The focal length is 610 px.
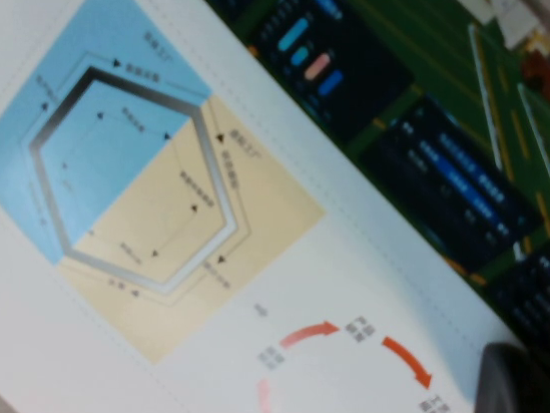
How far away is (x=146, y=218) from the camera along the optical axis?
5.52 inches

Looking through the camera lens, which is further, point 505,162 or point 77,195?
point 77,195

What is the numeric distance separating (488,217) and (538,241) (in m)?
0.010

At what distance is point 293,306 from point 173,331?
1.23 inches

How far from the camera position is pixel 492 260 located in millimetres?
121

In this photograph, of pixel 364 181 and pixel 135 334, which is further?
pixel 135 334

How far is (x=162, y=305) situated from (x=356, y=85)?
68mm

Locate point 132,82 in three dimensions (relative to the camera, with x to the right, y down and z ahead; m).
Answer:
(-0.031, -0.027, 0.133)

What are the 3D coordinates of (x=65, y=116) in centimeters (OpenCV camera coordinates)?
(-4.7, -2.0, 14.0)

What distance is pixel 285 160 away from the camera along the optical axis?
0.128 meters

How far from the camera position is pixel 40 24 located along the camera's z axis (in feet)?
0.446

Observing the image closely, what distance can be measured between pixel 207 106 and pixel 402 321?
62mm

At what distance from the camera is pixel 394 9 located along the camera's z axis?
0.115 m

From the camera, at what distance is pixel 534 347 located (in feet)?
0.386

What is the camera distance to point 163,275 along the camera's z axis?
0.143 metres

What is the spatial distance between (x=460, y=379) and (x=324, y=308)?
0.106ft

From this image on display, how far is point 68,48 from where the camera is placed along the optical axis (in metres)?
0.135

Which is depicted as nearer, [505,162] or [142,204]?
[505,162]

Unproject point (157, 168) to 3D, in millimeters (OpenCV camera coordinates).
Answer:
(-26, -8, 136)

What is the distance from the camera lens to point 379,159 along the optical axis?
0.122 m

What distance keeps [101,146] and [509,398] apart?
0.322ft
